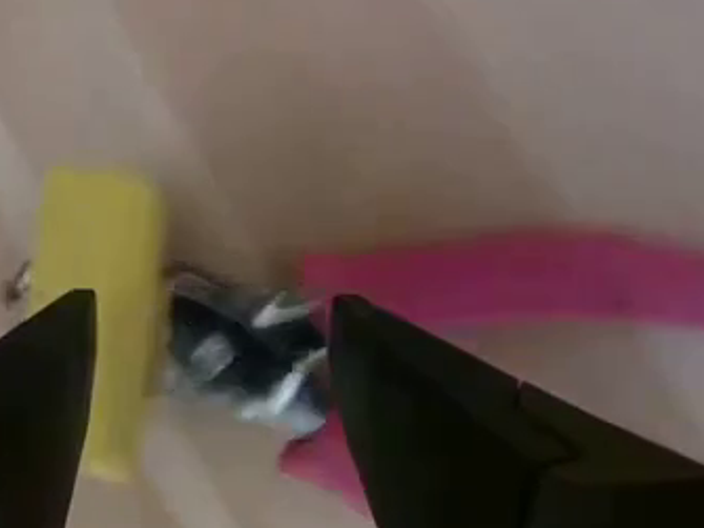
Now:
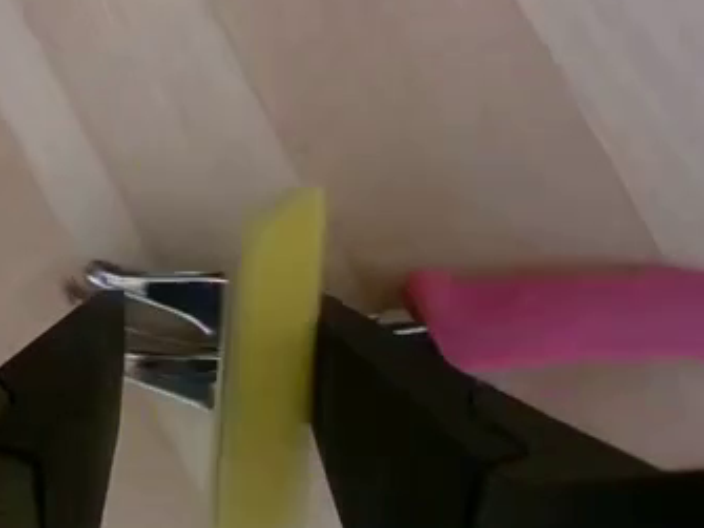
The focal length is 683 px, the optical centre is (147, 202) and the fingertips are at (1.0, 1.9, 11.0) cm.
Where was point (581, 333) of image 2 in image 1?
[471, 301]
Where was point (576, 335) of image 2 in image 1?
[467, 303]
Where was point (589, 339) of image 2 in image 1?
[480, 306]
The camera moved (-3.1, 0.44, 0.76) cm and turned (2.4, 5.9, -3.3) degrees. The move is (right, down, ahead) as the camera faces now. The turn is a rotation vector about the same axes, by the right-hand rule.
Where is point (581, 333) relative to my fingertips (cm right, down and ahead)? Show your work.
In image 1: (471, 301)
Lens distortion: small
With the camera's turn undone = (471, 301) rotated by (-2.4, -5.9, 3.3) degrees = (384, 342)
Disparity in x = 384 − 581 = -197 px
Pixels from centre = 384 − 147 = 237 px
Depth = (focal length × move right − pixels from centre × move ahead) ÷ disparity = (683 × (-3.1) − 237 × 0.76) ÷ (-197) = (-2117.3 − 180.12) ÷ (-197) = -2297.42 ÷ (-197) = 11.7 cm
Right of the camera = (x − centre x) × depth ÷ focal length = (581 − 147) × 11.7 ÷ 683 = 7.4 cm
Down from the camera = (y − centre y) × depth ÷ focal length = (333 − 202) × 11.7 ÷ 683 = 2.2 cm
From the fingertips = (right, down, depth) − fingertips = (7.4, 2.2, 11.7) − (1.0, 1.9, 11.0) = (6.4, 0.3, 0.7) cm
Between the fingers? no
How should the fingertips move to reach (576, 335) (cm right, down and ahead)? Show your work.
In image 1: (467, 303)
Lens distortion: small
With the camera's turn undone = (467, 303) rotated by (-2.4, -5.9, 3.3) degrees = (380, 343)
Disparity in x = 380 − 576 = -196 px
Pixels from centre = 380 − 147 = 233 px
Depth = (focal length × move right − pixels from centre × move ahead) ÷ disparity = (683 × (-3.1) − 233 × 0.76) ÷ (-196) = (-2117.3 − 177.08) ÷ (-196) = -2294.38 ÷ (-196) = 11.7 cm
Right of the camera ≈ 7.5 cm
Down from the camera ≈ 2.3 cm
From the fingertips = (right, down, depth) − fingertips = (7.5, 2.3, 11.7) − (1.0, 1.9, 11.0) = (6.5, 0.4, 0.7) cm
Between the fingers? no
